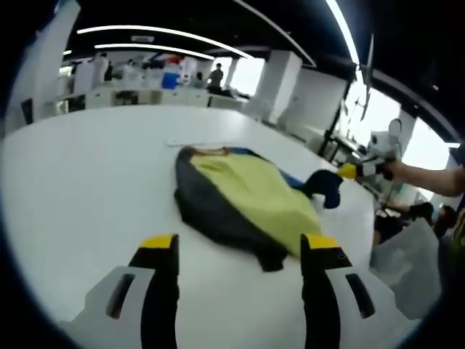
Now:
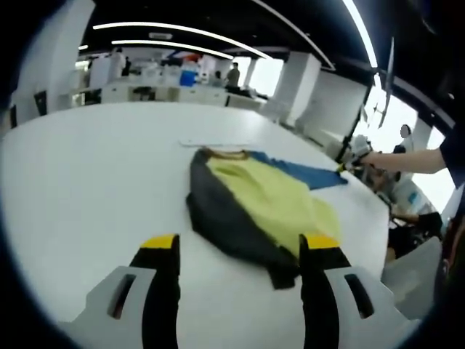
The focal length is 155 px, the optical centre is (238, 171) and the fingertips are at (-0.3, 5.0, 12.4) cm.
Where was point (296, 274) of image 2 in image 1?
[284, 257]
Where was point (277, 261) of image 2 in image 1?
[264, 245]
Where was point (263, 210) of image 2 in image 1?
[247, 201]
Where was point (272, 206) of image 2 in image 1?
[255, 197]
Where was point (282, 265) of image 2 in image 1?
[269, 249]
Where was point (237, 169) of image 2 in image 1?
[220, 165]
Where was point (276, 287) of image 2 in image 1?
[265, 270]
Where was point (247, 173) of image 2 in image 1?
[229, 168]
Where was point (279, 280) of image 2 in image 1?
[267, 263]
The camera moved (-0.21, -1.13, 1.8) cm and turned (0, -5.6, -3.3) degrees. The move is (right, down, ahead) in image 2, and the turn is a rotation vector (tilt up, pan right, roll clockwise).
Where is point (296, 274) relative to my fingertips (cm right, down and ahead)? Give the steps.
In image 1: (284, 257)
Lens distortion: too large to triangulate
Estimated depth ≈ 17.5 cm
Right of the camera ≈ 8.4 cm
Down from the camera ≈ 14.9 cm
Offset = (right, down, depth) - fingertips = (8.4, 14.9, 17.5) - (-0.3, 5.0, 12.4) = (8.7, 9.9, 5.1) cm
Is that point where the fingertips would close? no
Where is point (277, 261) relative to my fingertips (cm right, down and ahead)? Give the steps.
In image 1: (264, 245)
Lens distortion: too large to triangulate
Estimated depth ≈ 17.3 cm
Right of the camera ≈ 5.2 cm
Down from the camera ≈ 11.8 cm
Offset = (right, down, depth) - fingertips = (5.2, 11.8, 17.3) - (-0.3, 5.0, 12.4) = (5.5, 6.8, 4.9) cm
Is that point where the fingertips would close? no
